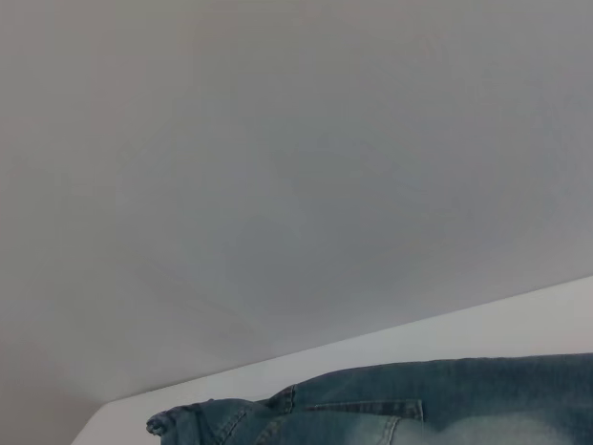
Question: What distance is there between the shorts located at [423, 410] and point [102, 207] (centimetres)? Number only.
Answer: 31.5

Question: Who's closer to the camera, point [533, 348] or point [230, 196]?
Answer: point [533, 348]

Question: Please tell me the depth of the shorts located at [423, 410] as seen from the camera. Answer in centimetres. Number only.
Answer: 39.8

Question: Can you tell me which is farther away, point [74, 367] or point [122, 69]?
Answer: point [74, 367]

